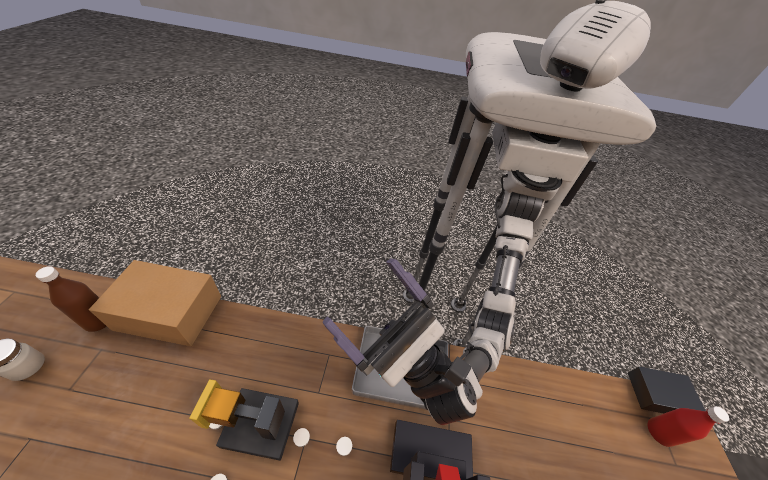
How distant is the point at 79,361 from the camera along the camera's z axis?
78.3 cm

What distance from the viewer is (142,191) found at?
239.8 centimetres

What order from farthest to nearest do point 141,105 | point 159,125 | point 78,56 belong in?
point 78,56
point 141,105
point 159,125

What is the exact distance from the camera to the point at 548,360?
6.030 feet

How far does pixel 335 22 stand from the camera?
202.97 inches

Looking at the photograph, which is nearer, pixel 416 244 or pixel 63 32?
pixel 416 244

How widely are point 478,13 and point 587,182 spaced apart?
3332 millimetres

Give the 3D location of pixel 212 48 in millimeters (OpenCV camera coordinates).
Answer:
(-2428, -2711, 4465)

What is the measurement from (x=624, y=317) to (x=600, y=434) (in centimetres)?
167.7

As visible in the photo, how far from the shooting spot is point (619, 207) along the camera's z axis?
2956mm

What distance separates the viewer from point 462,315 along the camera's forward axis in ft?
6.49

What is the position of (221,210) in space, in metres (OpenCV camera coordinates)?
(-1.214, -0.220, 2.356)

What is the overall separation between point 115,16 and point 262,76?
309.4 centimetres

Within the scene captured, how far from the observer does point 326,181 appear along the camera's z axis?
8.953 ft

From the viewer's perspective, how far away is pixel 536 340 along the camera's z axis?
191.7 cm

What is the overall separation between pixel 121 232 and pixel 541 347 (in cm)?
280.2

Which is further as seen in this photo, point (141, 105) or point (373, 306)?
point (141, 105)

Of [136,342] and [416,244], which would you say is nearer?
[136,342]

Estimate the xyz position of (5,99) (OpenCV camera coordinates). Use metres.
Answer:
(-3.632, -1.348, 3.026)

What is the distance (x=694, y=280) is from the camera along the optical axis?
241.5 cm

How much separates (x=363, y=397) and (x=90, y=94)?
4.31 metres

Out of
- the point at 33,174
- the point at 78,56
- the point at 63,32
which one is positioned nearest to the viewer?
the point at 33,174

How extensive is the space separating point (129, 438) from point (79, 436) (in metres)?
0.10
